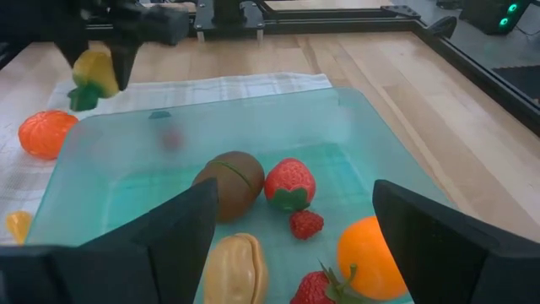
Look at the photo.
### Looking through the back of a transparency of this image, is the brown kiwi on the left or right of the orange seen at 370,252? Answer in JSON.
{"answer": "right"}

### Which side of the orange seen at 370,252, left or right in the camera view, faces away from the brown kiwi? Answer in JSON.
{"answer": "right"}

